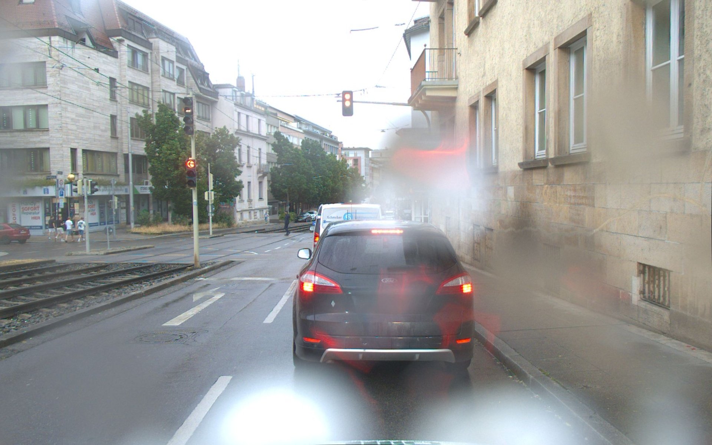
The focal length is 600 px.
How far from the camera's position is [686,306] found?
6469mm

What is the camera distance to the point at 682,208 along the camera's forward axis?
6.48 m

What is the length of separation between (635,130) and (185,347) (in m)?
6.08

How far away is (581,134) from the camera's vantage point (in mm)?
9969

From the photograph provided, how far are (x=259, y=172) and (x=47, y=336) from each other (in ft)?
239

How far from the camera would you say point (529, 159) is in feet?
38.9

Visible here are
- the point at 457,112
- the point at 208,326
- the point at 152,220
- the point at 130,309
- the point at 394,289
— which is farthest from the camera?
the point at 152,220

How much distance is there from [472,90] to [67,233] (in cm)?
3552

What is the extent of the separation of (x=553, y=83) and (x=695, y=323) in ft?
17.2

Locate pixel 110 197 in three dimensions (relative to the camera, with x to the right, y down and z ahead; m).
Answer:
(-21.86, -1.74, 52.02)

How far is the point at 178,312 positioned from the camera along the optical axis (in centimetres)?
976

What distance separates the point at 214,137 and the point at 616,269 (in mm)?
60427

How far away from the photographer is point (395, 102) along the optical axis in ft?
80.4

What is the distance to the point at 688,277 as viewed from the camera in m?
6.38

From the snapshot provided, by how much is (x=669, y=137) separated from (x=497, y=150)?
812 centimetres

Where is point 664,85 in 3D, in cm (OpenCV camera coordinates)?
(379, -159, 749)

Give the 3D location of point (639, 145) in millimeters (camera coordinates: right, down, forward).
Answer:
(3343, -838, 7200)

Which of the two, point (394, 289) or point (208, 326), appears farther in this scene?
point (208, 326)

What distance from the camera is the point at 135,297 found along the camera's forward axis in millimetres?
11189

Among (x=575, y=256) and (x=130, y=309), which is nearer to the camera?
(x=575, y=256)

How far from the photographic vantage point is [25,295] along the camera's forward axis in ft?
43.8

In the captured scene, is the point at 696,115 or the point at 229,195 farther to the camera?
the point at 229,195

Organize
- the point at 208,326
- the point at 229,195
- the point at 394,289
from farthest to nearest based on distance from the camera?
the point at 229,195, the point at 208,326, the point at 394,289
